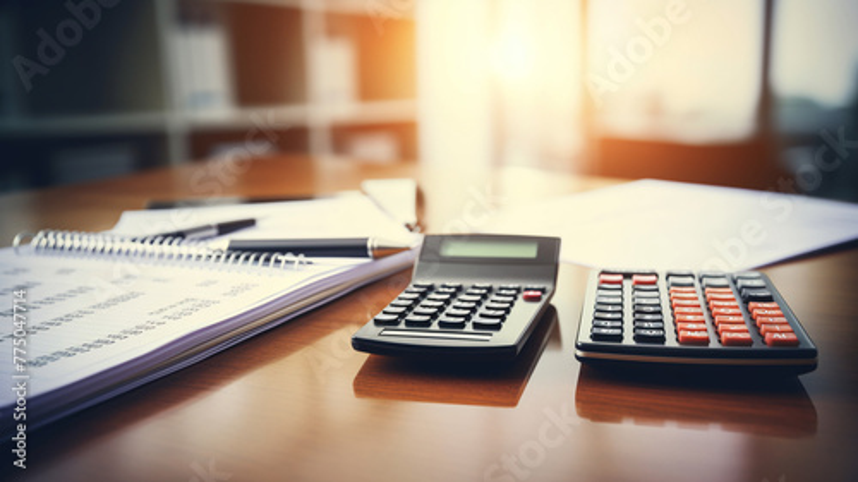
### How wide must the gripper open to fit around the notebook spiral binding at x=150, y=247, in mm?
about 15 mm

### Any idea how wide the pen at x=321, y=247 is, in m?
about 0.011 m

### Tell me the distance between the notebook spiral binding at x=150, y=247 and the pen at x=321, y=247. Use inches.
about 4.3 in

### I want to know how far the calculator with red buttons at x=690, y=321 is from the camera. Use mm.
about 489 mm

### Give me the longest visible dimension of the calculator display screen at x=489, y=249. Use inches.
about 2.3 in

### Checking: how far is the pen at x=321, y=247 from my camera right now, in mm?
about 617 mm

